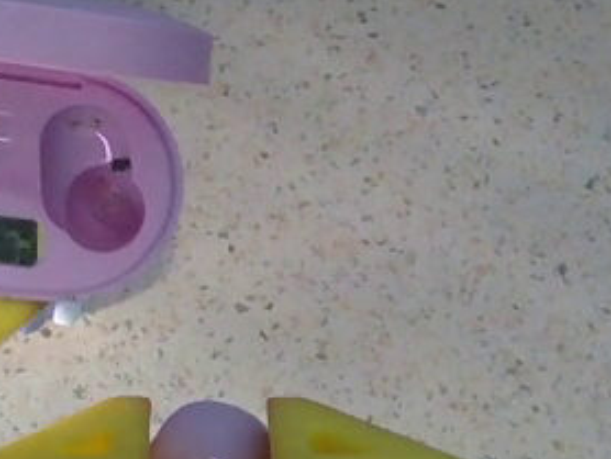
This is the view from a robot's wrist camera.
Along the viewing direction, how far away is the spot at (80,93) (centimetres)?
Roughly 13.8 cm.
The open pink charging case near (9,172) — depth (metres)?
Roughly 0.137 m.
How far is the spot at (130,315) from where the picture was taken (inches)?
Roughly 12.1 in.
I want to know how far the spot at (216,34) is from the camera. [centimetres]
Roughly 31.2 cm.
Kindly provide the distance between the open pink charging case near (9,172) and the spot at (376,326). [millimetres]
Roughly 191 mm.
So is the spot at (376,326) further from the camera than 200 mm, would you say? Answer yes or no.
Yes.
